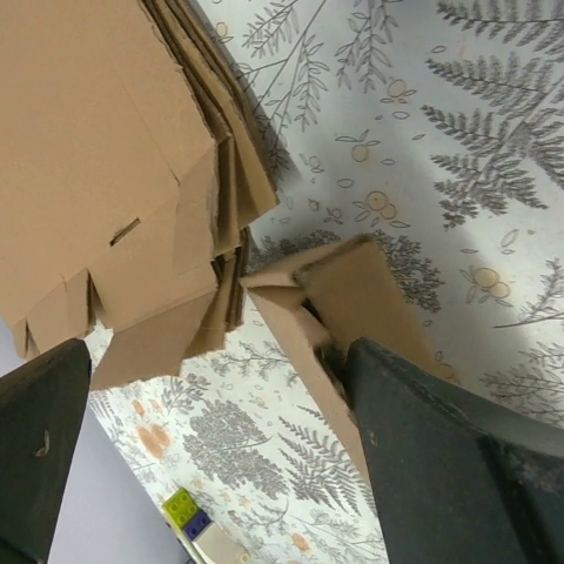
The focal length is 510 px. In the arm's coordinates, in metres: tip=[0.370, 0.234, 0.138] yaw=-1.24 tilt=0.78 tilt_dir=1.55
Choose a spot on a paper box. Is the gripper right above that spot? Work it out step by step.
Paper box: at (324, 294)
Where the gripper would land: (421, 199)
Gap right in the picture ≈ 0.001 m
Gap up in the picture ≈ -0.009 m
Picture right, in the arm's axes = (cos(yaw), sin(yaw)) = (cos(-1.24), sin(-1.24)) = (0.325, -0.946)
Picture up, in the arm's axes = (-sin(yaw), cos(yaw)) = (0.946, 0.325)
Move = gap right × picture right + gap up × picture up = 0.001 × (0.325, -0.946) + (-0.009) × (0.946, 0.325) = (-0.008, -0.004) m
New position = tip + move = (0.370, 0.234) + (-0.008, -0.004) = (0.362, 0.230) m
Distance to move = √((-0.008)² + (-0.004)²) = 0.009 m
Lined up (within 0.02 m)? 0.009 < 0.02, so yes
